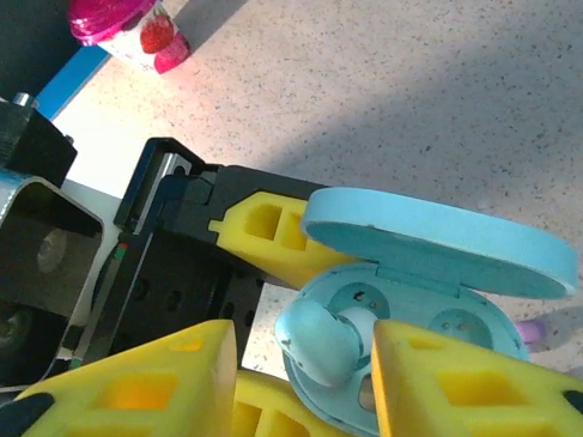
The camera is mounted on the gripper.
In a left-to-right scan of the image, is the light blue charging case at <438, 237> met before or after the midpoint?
after

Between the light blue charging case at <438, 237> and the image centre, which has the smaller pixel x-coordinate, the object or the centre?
the centre

